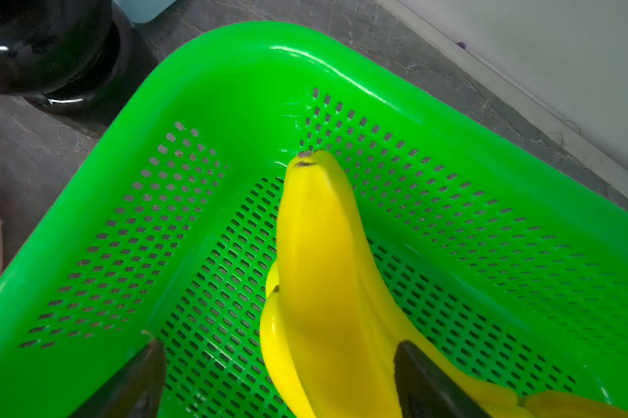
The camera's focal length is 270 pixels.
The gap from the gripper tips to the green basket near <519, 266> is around 153 millimetres.
